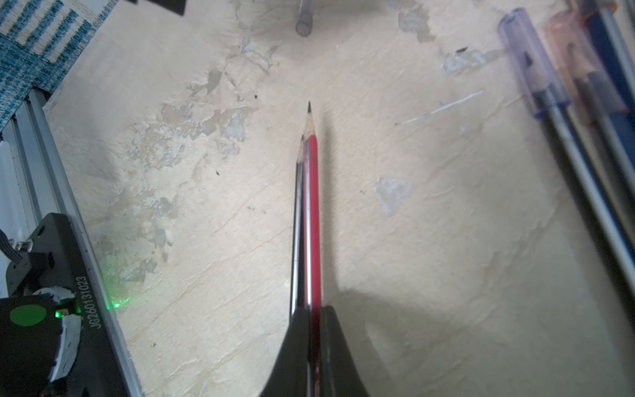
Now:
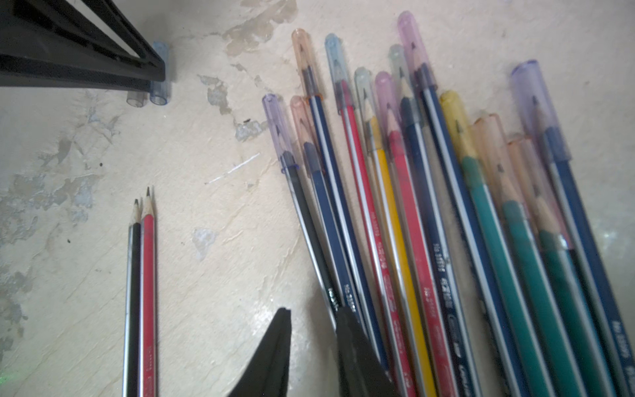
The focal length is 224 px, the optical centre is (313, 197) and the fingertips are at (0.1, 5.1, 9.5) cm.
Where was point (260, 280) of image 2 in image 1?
[487, 254]
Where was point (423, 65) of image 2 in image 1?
out of view
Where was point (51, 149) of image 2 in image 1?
[199, 80]
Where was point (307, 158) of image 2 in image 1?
[594, 94]
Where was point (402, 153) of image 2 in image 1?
out of view
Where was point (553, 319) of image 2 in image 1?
out of view
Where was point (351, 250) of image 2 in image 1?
out of view
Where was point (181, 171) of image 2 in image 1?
[360, 108]
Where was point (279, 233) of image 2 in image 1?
[520, 196]
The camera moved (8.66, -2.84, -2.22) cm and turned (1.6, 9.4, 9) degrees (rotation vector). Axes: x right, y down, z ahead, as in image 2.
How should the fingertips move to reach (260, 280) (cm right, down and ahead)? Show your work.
Same point in image 1: (487, 254)
Lens distortion: small
Without the rotation = (487, 254) rotated by (-1.6, -9.4, -9) degrees = (441, 232)
Disparity in x = 441 - 260 = 181 px
Pixels from centre = 441 - 313 = 128 px
Depth = (focal length · move right - pixels from centre · move ahead) / disparity = (224 · 8.66 - 128 · (-2.22)) / 181 = (1939.84 - (-284.16)) / 181 = 2224 / 181 = 12.3 cm
Right of the camera ≈ -2.9 cm
Down from the camera ≈ 4.3 cm
From the fingertips = (right, down, depth) - fingertips = (-2.9, 4.3, 12.3) - (0.1, 5.1, 9.5) = (-3.0, -0.8, 2.8) cm
Would the fingertips close on that exact spot? no
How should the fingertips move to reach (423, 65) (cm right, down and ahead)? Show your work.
Same point in image 1: out of view, so can't triangulate
Depth ≈ 11.8 cm
Right of the camera ≈ 5.8 cm
Down from the camera ≈ -6.5 cm
From the fingertips = (right, down, depth) - fingertips = (5.8, -6.5, 11.8) - (0.1, 5.1, 9.5) = (5.7, -11.6, 2.3) cm
Would the fingertips close on that exact spot? no
